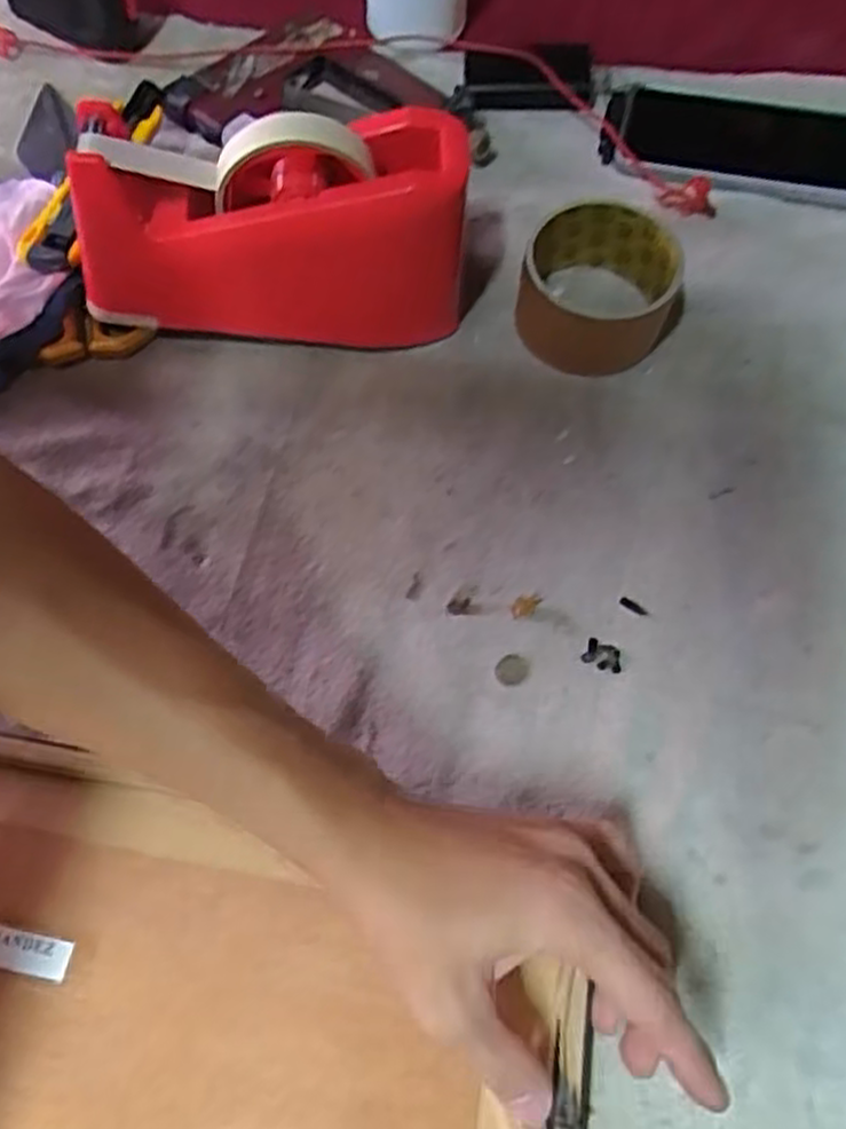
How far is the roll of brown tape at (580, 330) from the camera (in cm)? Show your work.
Endpoints: (598, 201), (598, 376)
Real span ≈ 9.7 cm
Span in pixels = 376 − 201 = 175 px
Focal length ≈ 840 px
Distance from the camera = focal length × real span ÷ span in pixels = 840 × 9.7 ÷ 175 = 46.6 cm
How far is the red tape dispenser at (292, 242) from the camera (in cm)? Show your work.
Endpoints: (83, 264), (465, 221)
Real span ≈ 20.4 cm
Span in pixels = √((465 − 83)² + (264 − 221)²) = 384 px
Distance from the camera = focal length × real span ÷ span in pixels = 840 × 20.4 ÷ 384 = 44.6 cm
